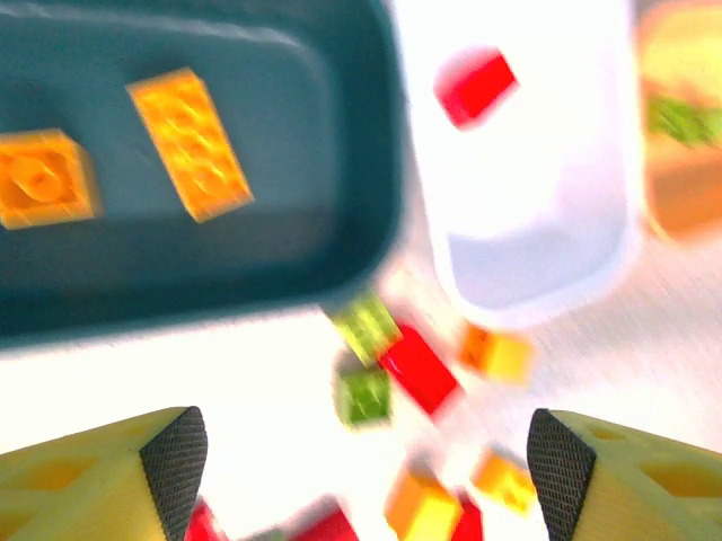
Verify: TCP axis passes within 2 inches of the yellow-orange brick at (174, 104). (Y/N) N
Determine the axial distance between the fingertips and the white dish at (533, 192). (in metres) 0.259 metres
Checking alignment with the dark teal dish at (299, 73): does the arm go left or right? left
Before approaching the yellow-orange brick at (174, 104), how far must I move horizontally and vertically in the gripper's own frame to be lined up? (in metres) 0.095 metres left; 0.048 metres up
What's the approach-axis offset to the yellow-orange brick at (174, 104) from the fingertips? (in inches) 6.1 inches
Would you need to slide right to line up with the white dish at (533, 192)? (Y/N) Y
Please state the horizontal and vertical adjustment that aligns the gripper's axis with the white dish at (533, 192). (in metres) 0.125 metres right; 0.026 metres down
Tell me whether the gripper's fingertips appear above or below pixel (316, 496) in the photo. above
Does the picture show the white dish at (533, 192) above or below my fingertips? above
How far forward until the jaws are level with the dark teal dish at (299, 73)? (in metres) 0.209 metres
